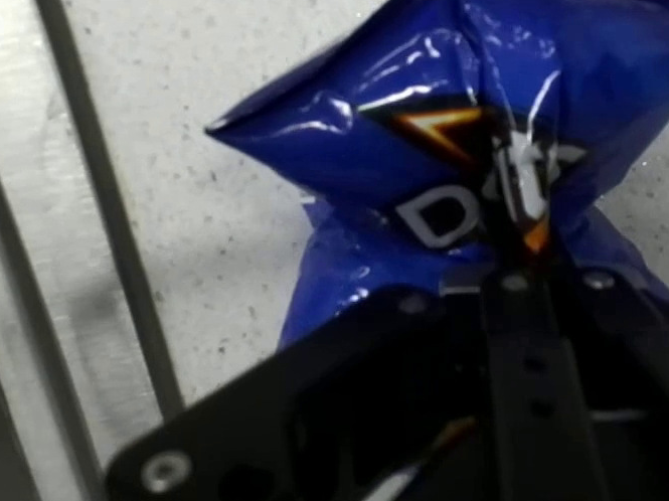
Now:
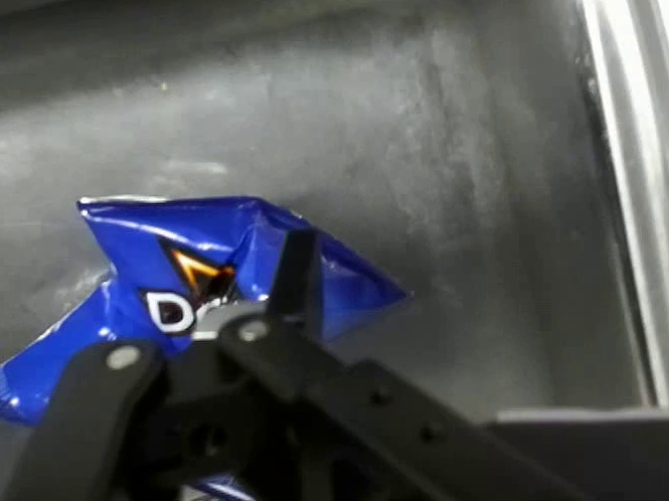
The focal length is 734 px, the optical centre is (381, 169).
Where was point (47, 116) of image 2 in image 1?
out of view
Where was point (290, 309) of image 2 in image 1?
on the gripper
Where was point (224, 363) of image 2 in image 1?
on the gripper
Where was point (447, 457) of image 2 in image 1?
on the gripper
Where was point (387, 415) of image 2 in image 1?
on the gripper
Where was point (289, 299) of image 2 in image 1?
on the gripper
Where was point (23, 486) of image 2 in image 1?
on the gripper
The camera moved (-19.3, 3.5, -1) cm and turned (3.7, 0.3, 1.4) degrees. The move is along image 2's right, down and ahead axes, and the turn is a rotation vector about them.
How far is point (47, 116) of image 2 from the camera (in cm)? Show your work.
Same point in image 1: out of view, so can't triangulate
Estimated depth ≈ 32.0 cm
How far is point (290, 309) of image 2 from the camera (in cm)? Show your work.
Same point in image 1: it moves with the camera, so can't triangulate
Estimated depth ≈ 12.5 cm
